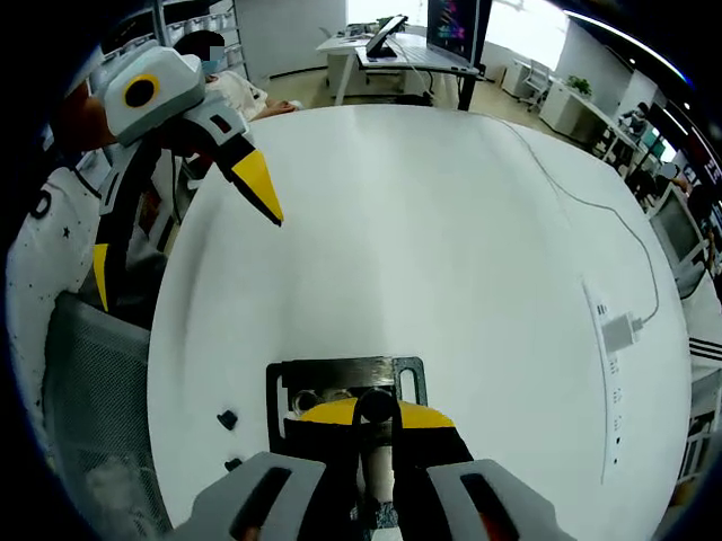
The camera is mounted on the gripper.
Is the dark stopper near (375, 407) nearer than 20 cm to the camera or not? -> Yep.
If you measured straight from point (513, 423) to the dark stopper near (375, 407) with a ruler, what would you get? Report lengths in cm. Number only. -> 16.1
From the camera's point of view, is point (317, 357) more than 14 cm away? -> Yep.
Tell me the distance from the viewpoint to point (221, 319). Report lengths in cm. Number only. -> 21.1
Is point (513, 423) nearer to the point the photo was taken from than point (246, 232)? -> Yep.
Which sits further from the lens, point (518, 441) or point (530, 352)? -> point (530, 352)
